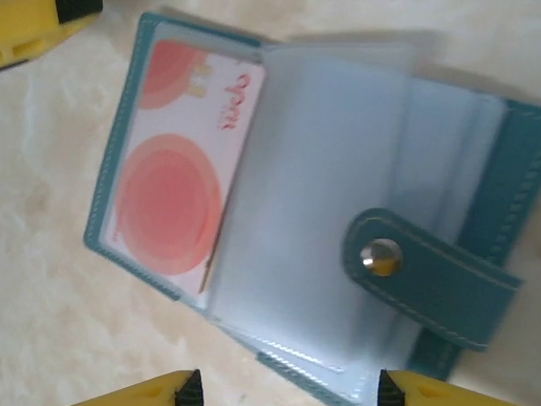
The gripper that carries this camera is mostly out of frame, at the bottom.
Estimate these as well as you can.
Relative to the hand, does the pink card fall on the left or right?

left

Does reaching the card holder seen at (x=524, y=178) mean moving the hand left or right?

right

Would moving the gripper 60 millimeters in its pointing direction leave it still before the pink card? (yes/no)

yes

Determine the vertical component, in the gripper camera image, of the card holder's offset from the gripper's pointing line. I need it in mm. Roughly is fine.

up: 39

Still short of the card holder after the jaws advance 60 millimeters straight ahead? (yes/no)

no

